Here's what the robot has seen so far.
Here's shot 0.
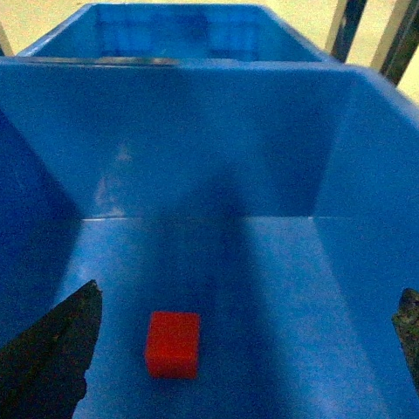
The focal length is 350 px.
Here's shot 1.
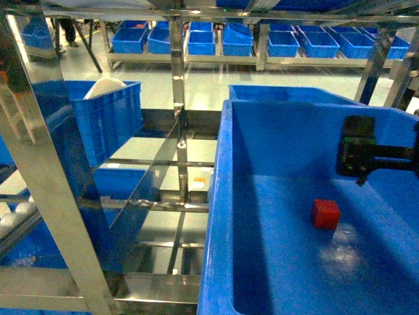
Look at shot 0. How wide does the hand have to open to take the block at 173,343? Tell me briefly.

Somewhere near 3.8 cm.

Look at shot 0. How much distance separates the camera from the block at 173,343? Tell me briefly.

About 24.8 cm from the camera.

